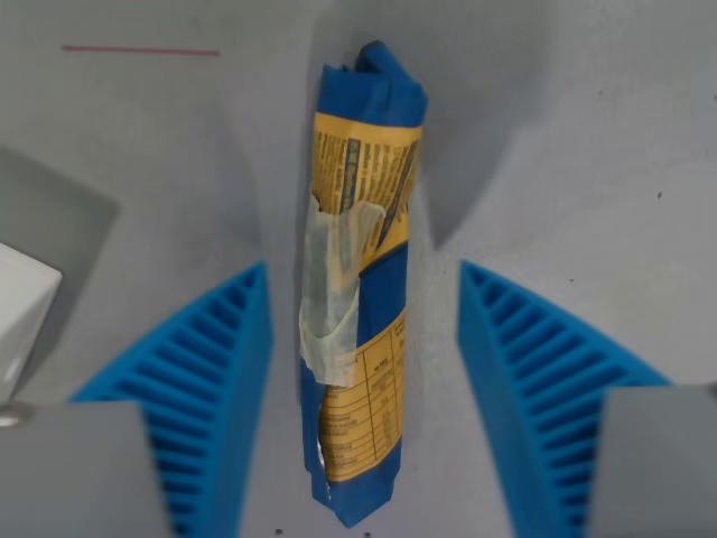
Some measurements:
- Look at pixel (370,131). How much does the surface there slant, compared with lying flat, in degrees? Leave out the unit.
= 13
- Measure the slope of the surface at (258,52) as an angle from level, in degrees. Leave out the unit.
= 0
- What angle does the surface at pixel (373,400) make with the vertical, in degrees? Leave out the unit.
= 45
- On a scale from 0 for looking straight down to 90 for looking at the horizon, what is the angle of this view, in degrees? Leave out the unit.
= 25
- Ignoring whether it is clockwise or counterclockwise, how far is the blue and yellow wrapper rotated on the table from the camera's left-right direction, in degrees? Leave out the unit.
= 89
